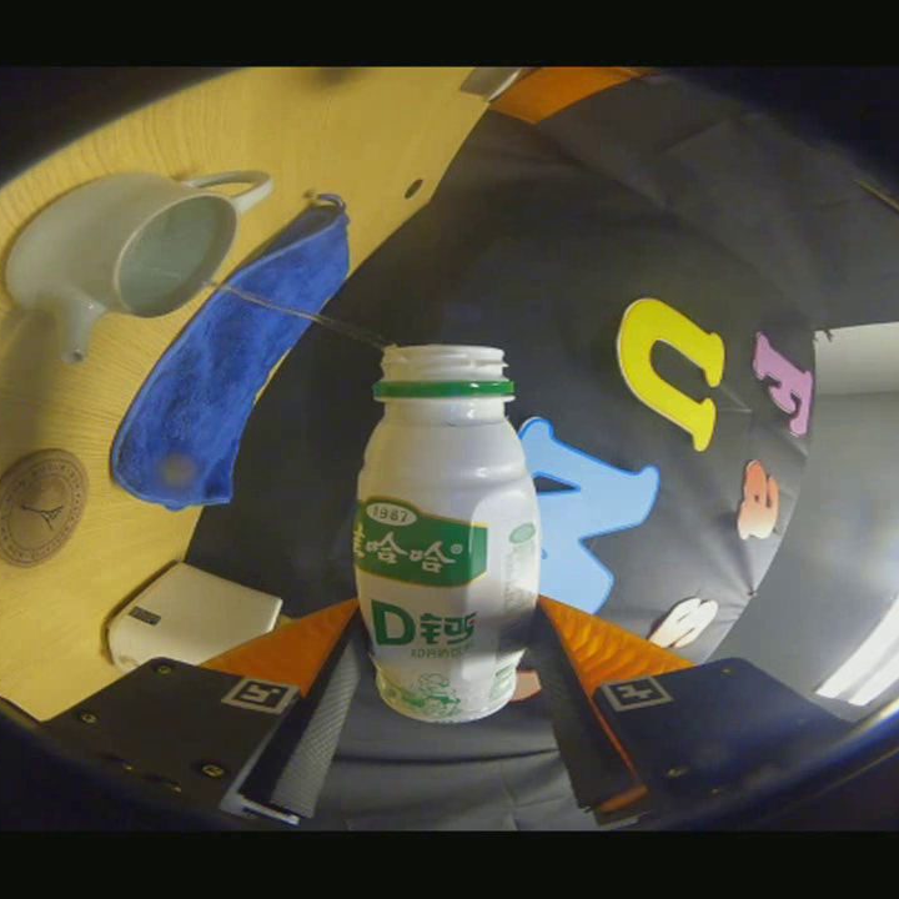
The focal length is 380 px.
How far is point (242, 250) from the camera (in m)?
0.199
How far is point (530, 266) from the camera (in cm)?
51.4
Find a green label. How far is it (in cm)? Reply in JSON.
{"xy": [423, 551], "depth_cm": 10.0}
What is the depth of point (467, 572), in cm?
10.1
